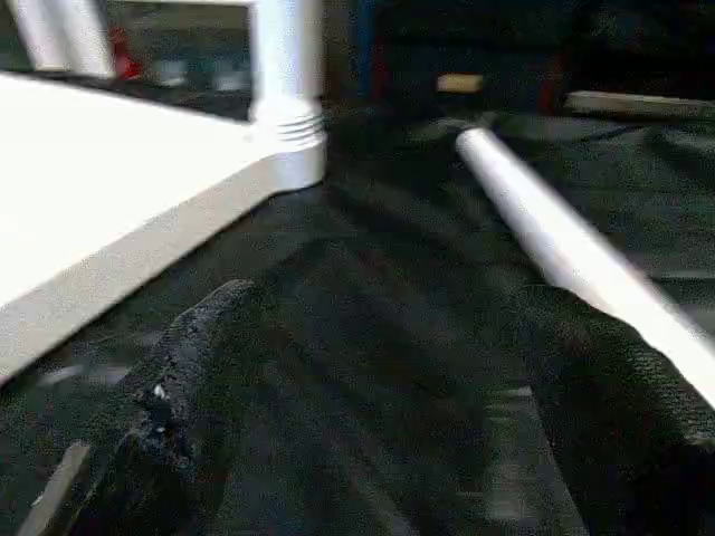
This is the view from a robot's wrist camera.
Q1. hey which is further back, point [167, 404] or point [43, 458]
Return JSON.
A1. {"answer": "point [43, 458]"}

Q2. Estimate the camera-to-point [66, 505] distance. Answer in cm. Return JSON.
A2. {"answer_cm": 5.2}

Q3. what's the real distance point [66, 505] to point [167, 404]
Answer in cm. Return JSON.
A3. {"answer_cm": 1.7}

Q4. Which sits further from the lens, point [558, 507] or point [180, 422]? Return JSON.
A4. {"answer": "point [558, 507]"}

